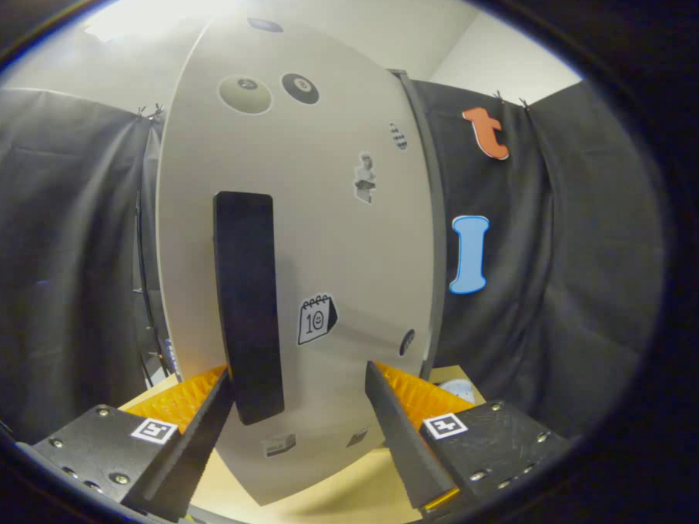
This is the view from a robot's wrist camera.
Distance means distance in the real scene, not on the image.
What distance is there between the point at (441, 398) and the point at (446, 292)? 0.874 m.
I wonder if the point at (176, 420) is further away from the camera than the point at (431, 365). No.
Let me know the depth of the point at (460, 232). 0.868 m.
